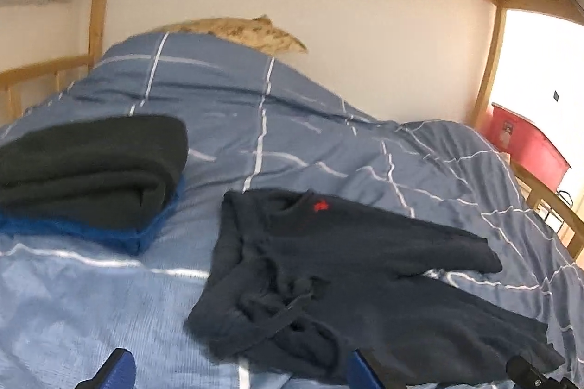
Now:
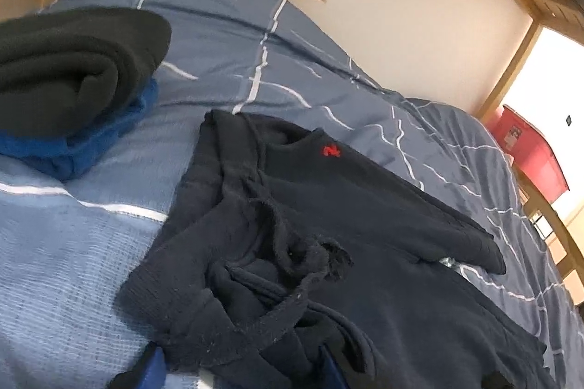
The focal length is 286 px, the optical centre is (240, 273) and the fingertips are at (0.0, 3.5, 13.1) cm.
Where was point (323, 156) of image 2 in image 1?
[314, 212]
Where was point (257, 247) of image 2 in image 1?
[265, 286]
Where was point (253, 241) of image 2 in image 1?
[265, 281]
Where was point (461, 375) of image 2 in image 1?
[434, 356]
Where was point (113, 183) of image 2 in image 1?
[169, 255]
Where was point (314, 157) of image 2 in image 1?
[307, 214]
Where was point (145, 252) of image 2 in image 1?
[199, 296]
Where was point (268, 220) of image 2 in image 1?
[273, 268]
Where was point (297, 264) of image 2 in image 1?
[292, 291]
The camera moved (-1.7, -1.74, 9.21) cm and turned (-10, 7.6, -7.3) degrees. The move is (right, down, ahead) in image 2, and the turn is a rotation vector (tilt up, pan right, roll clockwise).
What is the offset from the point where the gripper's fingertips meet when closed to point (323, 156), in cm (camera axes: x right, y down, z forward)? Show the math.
Same point in image 1: (314, 212)
Lens distortion: too large to triangulate
Depth by eye ≈ 24.3 cm
Right of the camera ≈ 7.7 cm
Down from the camera ≈ -10.9 cm
Offset = (right, down, depth) − fingertips = (7.7, -10.9, 24.3) − (0.0, 3.5, 13.1) = (7.7, -14.4, 11.2) cm
Would the fingertips close on that exact spot? no
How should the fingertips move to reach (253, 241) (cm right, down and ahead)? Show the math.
Same point in image 1: (265, 281)
Lens distortion: small
With the camera's turn undone = (265, 281) rotated by (10, -7.6, 7.3) degrees = (229, 232)
Disparity in x = 229 − 253 = -24 px
Pixels from centre = 229 − 240 = -11 px
Depth = (focal length × move right − pixels from centre × move ahead) / disparity = (286 × (-1.7) − (-11) × 9.21) / (-24) = (-486.2 − (-101.31)) / (-24) = -384.89 / (-24) = 16.0 cm
Right of the camera = (x − centre x) × depth / focal length = (253 − 240) × 16.0 / 286 = 0.7 cm
Down from the camera = (y − centre y) × depth / focal length = (241 − 273) × 16.0 / 286 = -1.8 cm
Offset = (right, down, depth) − fingertips = (0.7, -1.8, 16.0) − (0.0, 3.5, 13.1) = (0.7, -5.3, 2.9) cm
Would the fingertips close on that exact spot? no
